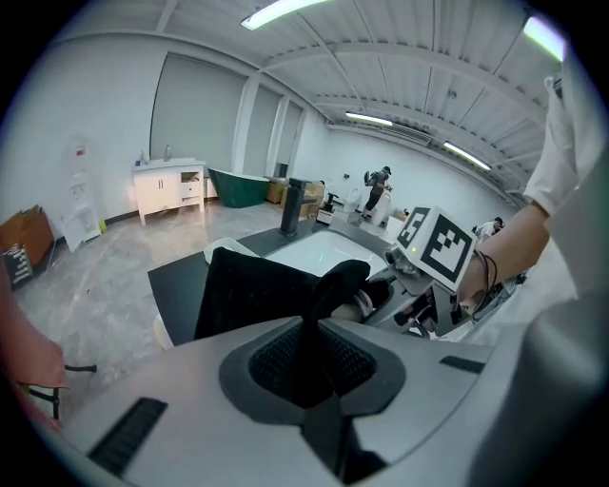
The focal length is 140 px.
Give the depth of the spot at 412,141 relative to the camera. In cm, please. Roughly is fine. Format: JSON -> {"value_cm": 286}
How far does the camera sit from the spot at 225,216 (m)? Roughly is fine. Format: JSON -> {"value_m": 2.11}
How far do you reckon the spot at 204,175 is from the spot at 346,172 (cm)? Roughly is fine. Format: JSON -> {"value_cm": 412}
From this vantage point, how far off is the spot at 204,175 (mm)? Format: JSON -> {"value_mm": 2173}
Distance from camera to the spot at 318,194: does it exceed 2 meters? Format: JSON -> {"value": true}
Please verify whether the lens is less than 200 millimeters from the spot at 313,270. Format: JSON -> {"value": false}
